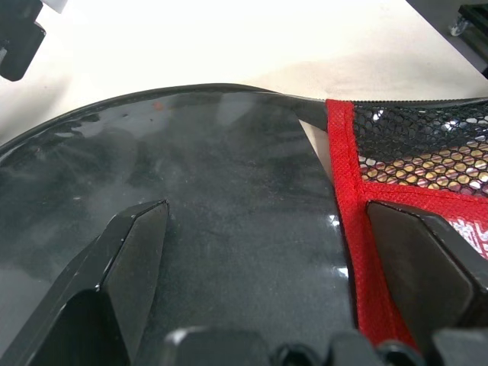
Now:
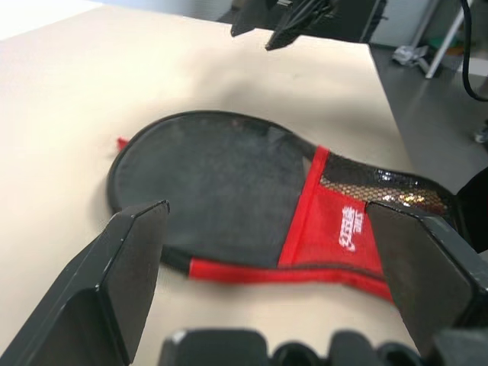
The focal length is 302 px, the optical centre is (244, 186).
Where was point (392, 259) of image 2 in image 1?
on the gripper
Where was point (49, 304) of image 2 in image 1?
on the gripper
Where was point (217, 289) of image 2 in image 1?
out of view
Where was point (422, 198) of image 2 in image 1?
out of view
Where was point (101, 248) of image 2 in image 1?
on the gripper
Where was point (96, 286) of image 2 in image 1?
on the gripper
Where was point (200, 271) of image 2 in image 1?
out of view
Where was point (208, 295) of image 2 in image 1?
out of view
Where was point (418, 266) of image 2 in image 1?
on the gripper
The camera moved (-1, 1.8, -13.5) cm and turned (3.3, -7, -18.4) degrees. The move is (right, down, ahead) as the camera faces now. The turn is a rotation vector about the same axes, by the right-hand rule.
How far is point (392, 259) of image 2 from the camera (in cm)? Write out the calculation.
In image 1: it moves with the camera, so can't triangulate
Estimated depth ≈ 8.6 cm
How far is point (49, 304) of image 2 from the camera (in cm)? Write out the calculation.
In image 1: it moves with the camera, so can't triangulate
Estimated depth ≈ 5.6 cm
